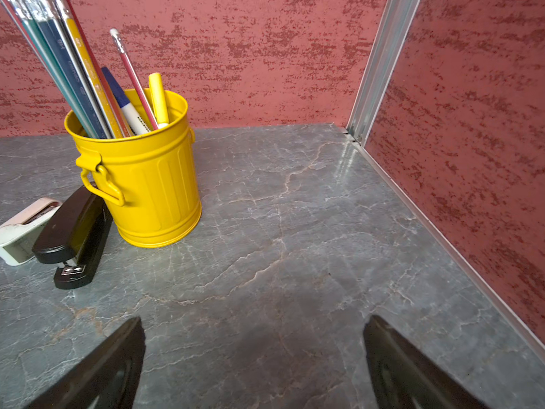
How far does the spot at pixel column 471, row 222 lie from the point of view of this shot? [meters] 0.319 metres.
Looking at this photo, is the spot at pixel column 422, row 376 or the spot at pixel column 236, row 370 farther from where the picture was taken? The spot at pixel column 236, row 370.
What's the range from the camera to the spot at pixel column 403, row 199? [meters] 0.320 metres.
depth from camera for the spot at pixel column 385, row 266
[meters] 0.243 metres.
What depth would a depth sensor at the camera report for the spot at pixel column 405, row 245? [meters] 0.265 metres.
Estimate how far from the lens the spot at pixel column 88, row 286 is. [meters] 0.190 metres.
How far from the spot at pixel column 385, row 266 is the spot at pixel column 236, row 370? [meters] 0.167 metres.
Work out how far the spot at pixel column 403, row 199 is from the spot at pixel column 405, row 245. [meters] 0.077 metres.
